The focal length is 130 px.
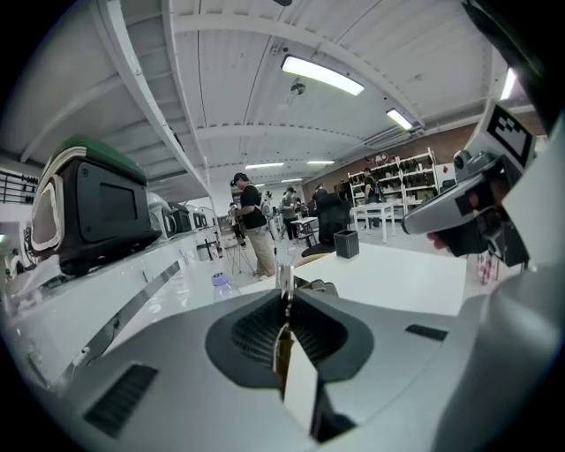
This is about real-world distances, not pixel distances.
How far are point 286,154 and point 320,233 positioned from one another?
10.926 feet

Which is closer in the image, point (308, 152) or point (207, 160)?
point (207, 160)

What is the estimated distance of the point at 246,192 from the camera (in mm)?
1806

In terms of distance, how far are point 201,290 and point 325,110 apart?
333.7 centimetres

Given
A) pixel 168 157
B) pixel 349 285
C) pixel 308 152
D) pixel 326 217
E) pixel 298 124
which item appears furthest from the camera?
pixel 308 152

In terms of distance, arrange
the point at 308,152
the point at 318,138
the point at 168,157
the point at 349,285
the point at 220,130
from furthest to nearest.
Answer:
the point at 308,152 → the point at 318,138 → the point at 220,130 → the point at 168,157 → the point at 349,285

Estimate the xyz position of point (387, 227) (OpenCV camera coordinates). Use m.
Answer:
(2.961, 0.051, 3.211)

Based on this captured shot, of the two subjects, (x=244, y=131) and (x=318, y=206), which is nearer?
(x=318, y=206)

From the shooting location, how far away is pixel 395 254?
498 millimetres

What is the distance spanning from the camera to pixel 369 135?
10.714 ft

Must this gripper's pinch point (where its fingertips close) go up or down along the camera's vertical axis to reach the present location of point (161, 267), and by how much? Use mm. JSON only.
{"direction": "down", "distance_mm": 36}

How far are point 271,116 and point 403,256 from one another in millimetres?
2844

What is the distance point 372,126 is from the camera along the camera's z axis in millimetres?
2722

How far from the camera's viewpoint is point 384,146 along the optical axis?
3.430 metres

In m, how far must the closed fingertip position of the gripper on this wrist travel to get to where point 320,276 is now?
0.461

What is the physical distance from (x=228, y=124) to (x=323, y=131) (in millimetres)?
2311

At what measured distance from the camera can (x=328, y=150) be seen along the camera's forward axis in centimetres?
418.5

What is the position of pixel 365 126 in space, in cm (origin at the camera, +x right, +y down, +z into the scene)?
(220.2, -263.3, 273.4)

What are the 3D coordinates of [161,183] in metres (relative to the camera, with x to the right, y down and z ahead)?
(-0.829, -0.291, 0.709)

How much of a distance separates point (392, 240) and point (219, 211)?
5181 millimetres

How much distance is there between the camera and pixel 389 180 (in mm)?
3375

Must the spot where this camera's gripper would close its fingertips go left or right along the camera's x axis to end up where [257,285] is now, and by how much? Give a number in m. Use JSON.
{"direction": "left", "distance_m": 0.119}

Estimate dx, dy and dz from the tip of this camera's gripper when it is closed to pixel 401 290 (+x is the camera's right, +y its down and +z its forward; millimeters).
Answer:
(354, 145, 196)

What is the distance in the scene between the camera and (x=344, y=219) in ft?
5.334

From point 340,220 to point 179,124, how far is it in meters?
1.896

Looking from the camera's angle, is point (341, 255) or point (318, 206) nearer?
point (341, 255)

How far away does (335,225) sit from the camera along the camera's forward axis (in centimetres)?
168.1
